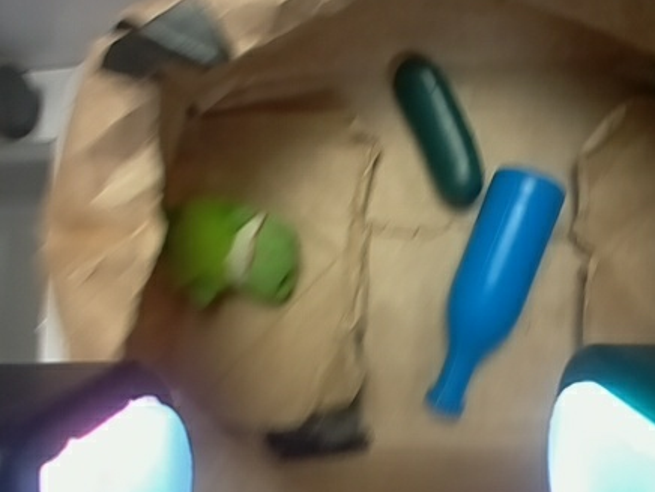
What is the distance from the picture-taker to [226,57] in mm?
160

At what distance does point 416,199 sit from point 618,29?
11.3cm

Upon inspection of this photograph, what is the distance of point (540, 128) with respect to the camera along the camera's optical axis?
234mm

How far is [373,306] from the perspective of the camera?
24.4 cm

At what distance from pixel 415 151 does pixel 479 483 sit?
161mm

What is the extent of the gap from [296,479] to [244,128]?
0.17 meters

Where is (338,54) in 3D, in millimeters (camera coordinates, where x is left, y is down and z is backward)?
(-5, -94, -240)

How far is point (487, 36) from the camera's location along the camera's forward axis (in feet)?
0.75

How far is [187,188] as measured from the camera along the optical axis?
0.26 metres

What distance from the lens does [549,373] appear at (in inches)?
9.03

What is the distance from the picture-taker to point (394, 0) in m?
0.21

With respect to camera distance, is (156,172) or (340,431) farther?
(340,431)

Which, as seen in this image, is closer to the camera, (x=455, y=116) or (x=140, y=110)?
(x=140, y=110)

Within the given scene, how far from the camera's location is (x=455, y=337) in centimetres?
22.3

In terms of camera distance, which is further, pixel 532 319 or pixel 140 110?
pixel 532 319

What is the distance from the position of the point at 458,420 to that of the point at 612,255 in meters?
0.11

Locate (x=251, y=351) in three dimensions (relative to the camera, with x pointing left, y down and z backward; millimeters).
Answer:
(37, 52, -248)

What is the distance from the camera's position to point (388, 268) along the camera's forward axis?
0.24 metres

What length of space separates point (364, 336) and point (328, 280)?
0.03 metres

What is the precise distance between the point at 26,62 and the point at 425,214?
259 millimetres

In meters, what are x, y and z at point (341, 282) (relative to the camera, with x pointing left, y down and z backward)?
(-0.007, 0.018, -0.245)
